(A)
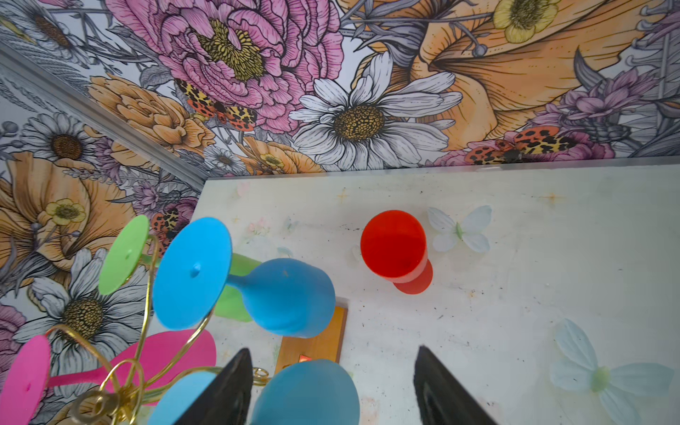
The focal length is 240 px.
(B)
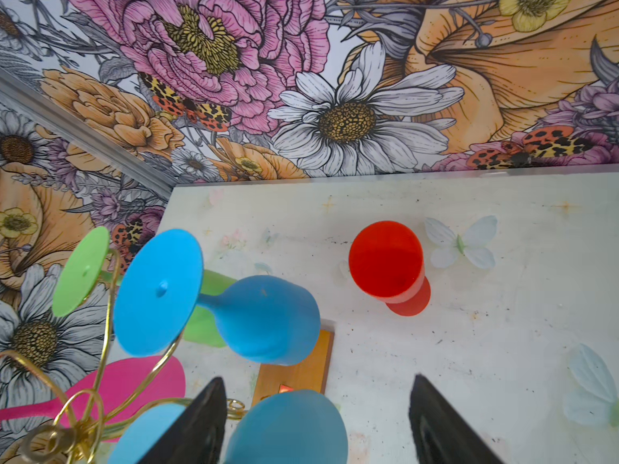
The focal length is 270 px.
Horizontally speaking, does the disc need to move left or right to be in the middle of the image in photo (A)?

right

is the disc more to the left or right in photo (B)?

left

